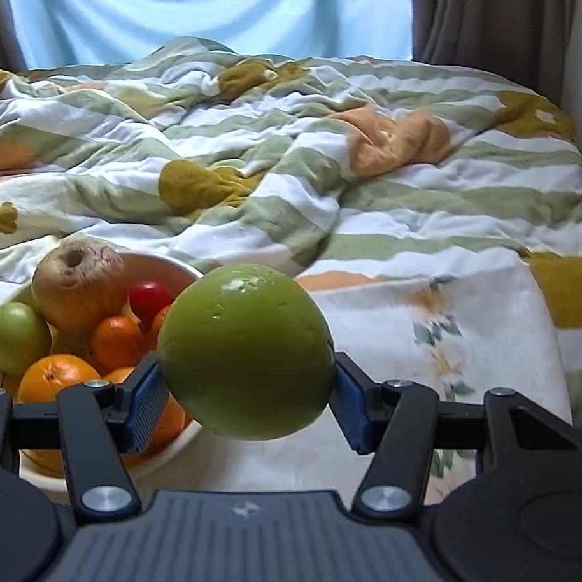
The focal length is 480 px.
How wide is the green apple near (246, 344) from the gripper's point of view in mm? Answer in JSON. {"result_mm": 44}
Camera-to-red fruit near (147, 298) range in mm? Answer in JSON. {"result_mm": 331}
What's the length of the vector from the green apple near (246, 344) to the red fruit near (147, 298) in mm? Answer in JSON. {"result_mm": 229}
